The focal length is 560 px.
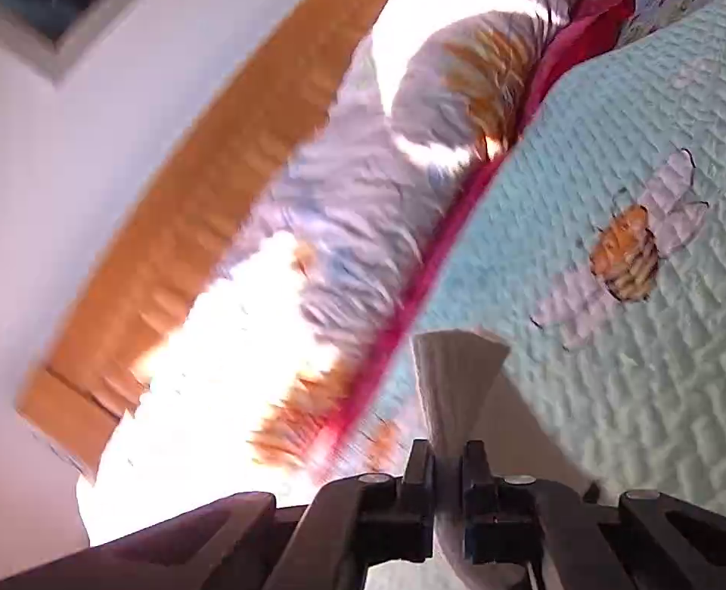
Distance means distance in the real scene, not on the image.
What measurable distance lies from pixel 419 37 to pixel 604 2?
355mm

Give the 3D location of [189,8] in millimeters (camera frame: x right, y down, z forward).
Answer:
(-451, -700, 1223)

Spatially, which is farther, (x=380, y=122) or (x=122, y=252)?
(x=122, y=252)

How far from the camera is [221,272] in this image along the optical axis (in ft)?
2.751

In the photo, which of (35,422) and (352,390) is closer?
(352,390)

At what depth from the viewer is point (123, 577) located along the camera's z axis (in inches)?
2.50

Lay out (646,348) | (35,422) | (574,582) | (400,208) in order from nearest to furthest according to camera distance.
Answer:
1. (574,582)
2. (646,348)
3. (400,208)
4. (35,422)

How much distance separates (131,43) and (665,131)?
3.938 ft

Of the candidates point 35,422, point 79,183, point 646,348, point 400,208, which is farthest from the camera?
point 79,183

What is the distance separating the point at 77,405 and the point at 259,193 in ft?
1.802

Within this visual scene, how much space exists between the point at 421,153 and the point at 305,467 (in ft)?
1.407

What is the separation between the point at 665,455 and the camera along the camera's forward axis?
0.860 ft

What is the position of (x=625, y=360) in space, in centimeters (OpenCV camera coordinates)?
(17.3, 4.3, 34.3)

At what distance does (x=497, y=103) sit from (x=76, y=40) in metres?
1.036

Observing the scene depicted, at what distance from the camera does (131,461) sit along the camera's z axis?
712 millimetres

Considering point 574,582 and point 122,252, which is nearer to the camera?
point 574,582

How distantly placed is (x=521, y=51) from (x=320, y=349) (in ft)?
1.703

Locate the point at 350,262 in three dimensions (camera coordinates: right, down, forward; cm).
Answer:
(-1.5, -3.9, 68.3)

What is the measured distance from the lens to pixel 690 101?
0.454 m

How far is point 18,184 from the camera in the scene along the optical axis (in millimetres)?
1102

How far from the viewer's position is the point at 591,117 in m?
0.631

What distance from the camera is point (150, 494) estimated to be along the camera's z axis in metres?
0.671

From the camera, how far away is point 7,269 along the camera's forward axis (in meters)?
1.086
